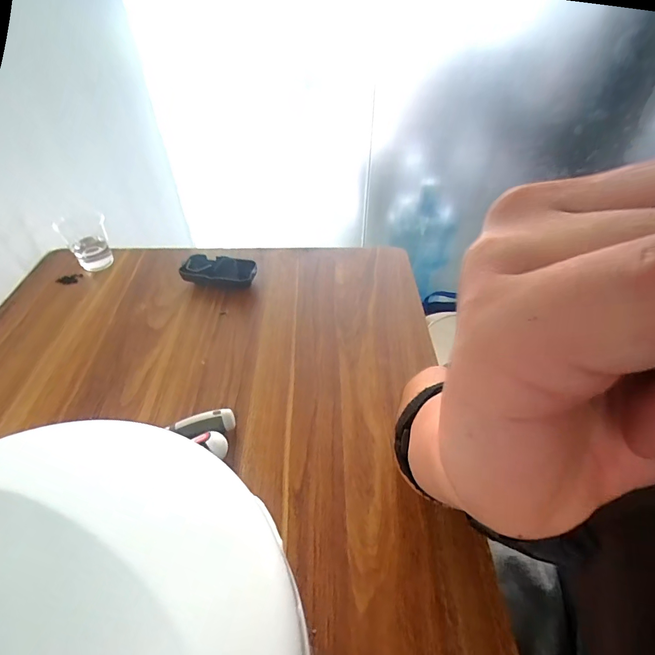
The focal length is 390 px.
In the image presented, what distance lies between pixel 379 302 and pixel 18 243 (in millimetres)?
581

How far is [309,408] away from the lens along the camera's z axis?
0.430 m

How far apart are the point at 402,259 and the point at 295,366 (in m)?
0.277

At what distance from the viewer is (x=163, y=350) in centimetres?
49.5

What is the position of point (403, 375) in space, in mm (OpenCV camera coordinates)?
(91, 58, 466)

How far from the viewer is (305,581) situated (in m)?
0.311

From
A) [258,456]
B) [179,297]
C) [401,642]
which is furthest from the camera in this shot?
[179,297]

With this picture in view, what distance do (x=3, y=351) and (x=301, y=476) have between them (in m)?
0.434

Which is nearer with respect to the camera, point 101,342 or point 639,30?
point 101,342

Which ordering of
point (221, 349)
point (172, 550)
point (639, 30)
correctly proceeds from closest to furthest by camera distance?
1. point (172, 550)
2. point (221, 349)
3. point (639, 30)

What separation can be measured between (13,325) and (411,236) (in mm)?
1299

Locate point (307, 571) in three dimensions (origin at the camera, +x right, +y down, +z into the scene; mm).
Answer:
(-16, 199, 315)

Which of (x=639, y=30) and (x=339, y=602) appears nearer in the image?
(x=339, y=602)

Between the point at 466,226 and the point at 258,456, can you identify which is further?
the point at 466,226

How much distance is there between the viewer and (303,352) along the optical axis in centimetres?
49.0

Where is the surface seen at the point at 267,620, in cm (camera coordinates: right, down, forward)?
(-2.1, 10.1, 13.3)

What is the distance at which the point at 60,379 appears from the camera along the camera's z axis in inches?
18.12

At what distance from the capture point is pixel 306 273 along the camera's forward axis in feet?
2.059

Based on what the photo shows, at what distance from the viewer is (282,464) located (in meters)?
0.384

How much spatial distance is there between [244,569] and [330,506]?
0.223 meters

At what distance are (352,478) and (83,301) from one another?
1.550ft

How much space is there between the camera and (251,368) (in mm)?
471

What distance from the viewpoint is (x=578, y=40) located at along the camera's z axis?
45.31 inches
